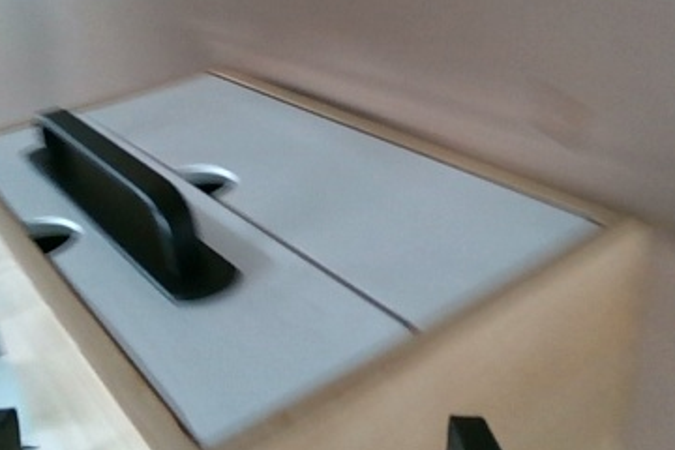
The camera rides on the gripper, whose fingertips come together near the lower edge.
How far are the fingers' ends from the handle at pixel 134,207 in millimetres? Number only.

145

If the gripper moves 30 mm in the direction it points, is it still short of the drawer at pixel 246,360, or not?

yes

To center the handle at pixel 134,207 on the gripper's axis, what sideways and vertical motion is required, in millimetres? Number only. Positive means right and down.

(-50, -28)

